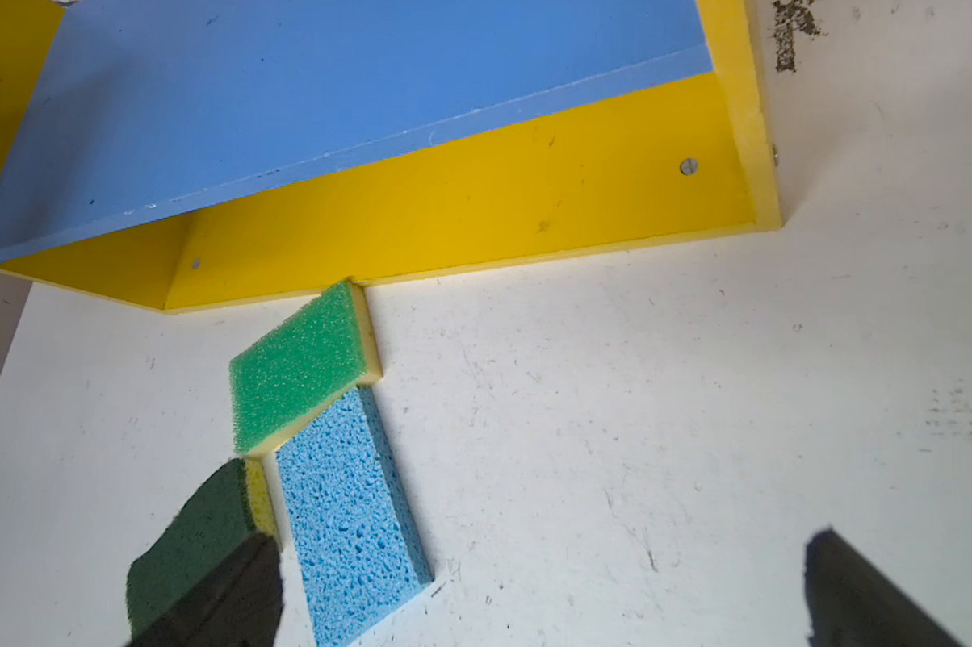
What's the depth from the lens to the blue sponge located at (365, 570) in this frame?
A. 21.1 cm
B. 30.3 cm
B
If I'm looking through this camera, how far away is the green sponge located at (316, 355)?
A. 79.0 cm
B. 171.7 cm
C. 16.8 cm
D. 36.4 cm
D
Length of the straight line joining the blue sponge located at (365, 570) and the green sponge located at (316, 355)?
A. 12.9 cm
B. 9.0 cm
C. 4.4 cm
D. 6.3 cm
A
